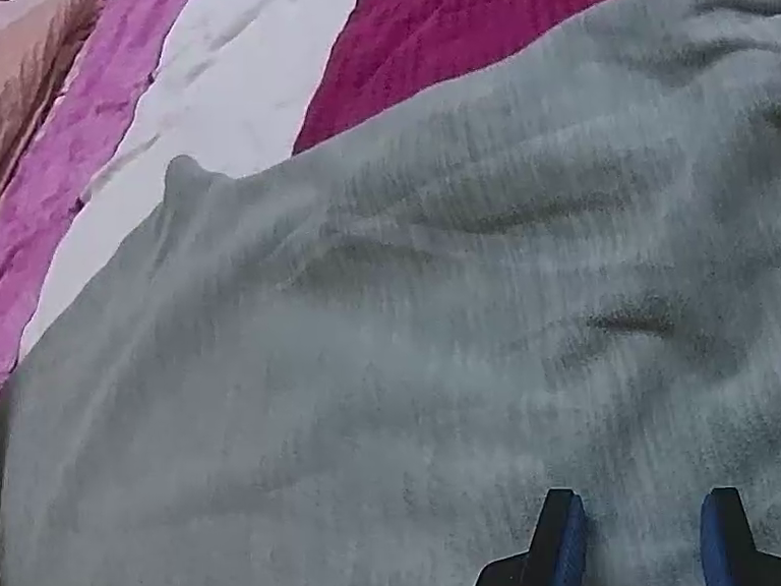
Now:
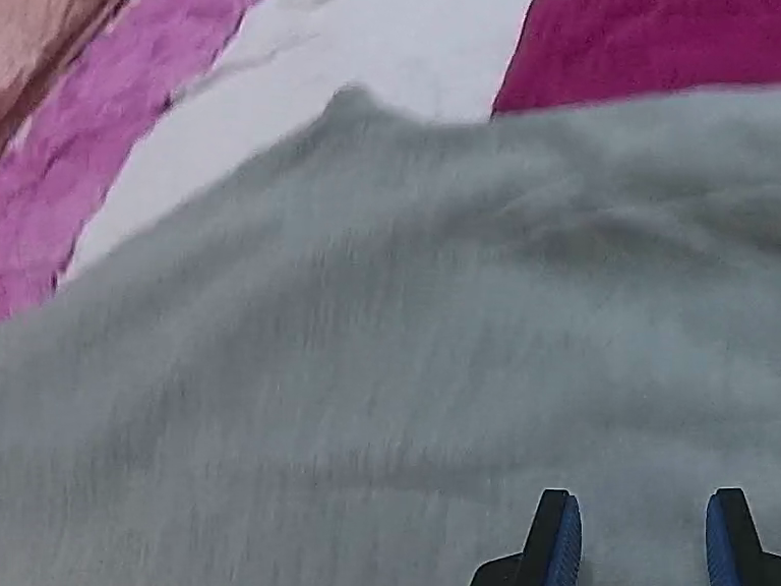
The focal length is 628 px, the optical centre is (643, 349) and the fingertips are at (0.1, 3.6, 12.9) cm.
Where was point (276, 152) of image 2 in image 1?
[140, 232]
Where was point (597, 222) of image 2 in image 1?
[338, 244]
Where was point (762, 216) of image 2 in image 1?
[462, 201]
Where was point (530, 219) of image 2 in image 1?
[296, 252]
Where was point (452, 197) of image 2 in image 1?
[242, 246]
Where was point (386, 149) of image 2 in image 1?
[208, 211]
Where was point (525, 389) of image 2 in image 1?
[298, 409]
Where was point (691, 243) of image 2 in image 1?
[412, 244]
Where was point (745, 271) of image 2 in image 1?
[460, 259]
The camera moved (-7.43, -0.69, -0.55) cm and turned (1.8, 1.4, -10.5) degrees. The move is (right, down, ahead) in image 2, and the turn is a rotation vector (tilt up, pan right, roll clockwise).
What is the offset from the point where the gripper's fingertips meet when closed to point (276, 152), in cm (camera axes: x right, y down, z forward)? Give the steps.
Same point in image 1: (140, 232)
Lens distortion: too large to triangulate
Estimated depth ≈ 21.7 cm
Right of the camera ≈ -15.2 cm
Down from the camera ≈ -8.1 cm
Offset = (right, down, depth) − fingertips = (-15.2, -8.1, 21.7) − (0.1, 3.6, 12.9) = (-15.3, -11.7, 8.8) cm
Would closing now pinch that exact spot? no
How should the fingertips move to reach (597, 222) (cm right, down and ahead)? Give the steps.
Same point in image 1: (338, 244)
Lens distortion: too large to triangulate
Estimated depth ≈ 17.1 cm
Right of the camera = (x − centre x) × depth ÷ focal length = (597 − 643) × 17.1 ÷ 628 = -1.3 cm
Down from the camera = (y − centre y) × depth ÷ focal length = (222 − 349) × 17.1 ÷ 628 = -3.5 cm
Offset = (right, down, depth) − fingertips = (-1.3, -3.5, 17.1) − (0.1, 3.6, 12.9) = (-1.4, -7.1, 4.2) cm
Would closing now pinch that exact spot? no
